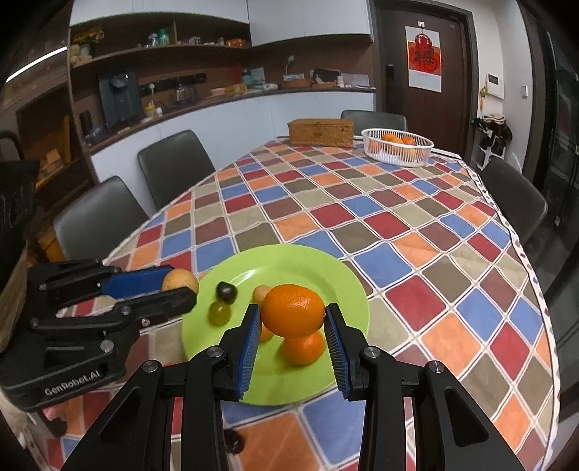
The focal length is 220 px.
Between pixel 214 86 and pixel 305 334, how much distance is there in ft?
7.057

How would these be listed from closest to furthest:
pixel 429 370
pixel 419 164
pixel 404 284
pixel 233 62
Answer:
pixel 429 370, pixel 404 284, pixel 419 164, pixel 233 62

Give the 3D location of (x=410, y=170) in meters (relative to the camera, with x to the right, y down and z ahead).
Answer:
(0.358, -0.240, 0.580)

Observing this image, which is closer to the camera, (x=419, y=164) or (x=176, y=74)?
(x=419, y=164)

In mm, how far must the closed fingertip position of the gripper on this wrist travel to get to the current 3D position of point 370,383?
70

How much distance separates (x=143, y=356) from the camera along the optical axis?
8.50 inches

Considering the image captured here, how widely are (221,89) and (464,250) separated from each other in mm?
1855

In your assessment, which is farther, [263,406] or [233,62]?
[233,62]

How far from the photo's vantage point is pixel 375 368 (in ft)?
0.226

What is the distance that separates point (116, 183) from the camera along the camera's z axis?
2.117 feet

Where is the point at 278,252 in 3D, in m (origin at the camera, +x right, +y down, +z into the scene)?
(-0.021, 0.004, 0.320)

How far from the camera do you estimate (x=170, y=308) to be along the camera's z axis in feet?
0.371

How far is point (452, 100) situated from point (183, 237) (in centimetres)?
238.7

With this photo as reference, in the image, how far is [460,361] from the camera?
0.176 m

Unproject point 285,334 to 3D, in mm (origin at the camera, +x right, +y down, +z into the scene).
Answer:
(-4, 46, 114)

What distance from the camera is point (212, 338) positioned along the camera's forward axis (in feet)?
0.751

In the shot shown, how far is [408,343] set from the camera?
0.210m

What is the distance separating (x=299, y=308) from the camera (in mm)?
111

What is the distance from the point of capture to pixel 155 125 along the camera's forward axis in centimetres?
82.5

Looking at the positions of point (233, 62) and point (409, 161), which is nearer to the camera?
point (409, 161)

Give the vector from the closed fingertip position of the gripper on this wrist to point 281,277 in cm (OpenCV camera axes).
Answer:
(-1.6, 0.1, 16.9)

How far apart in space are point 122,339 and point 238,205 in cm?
43.2

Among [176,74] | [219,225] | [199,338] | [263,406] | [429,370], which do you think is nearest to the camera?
[429,370]

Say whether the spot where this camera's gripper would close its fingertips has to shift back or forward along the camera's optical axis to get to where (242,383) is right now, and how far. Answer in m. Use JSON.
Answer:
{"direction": "back", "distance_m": 0.059}

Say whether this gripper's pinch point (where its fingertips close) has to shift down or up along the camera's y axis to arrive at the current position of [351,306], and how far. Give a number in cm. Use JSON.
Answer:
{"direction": "down", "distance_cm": 2.7}

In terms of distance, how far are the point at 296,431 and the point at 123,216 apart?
881 millimetres

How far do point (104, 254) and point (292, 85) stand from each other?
1.907 m
